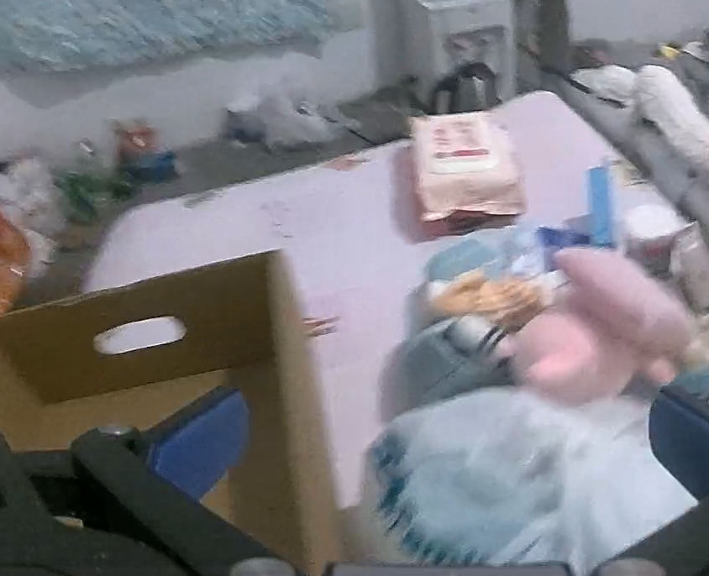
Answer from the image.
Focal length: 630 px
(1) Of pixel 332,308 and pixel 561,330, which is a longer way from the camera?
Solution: It would be pixel 332,308.
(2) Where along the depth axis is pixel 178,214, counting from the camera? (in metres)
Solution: Roughly 0.793 m.
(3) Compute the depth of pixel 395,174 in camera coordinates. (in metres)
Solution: Roughly 0.768 m from the viewpoint.
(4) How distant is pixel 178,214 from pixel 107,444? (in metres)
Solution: That's roughly 0.733 m.
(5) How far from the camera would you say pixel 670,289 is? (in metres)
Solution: That's 0.486 m.
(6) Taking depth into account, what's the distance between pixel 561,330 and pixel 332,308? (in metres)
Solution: They're about 0.270 m apart.
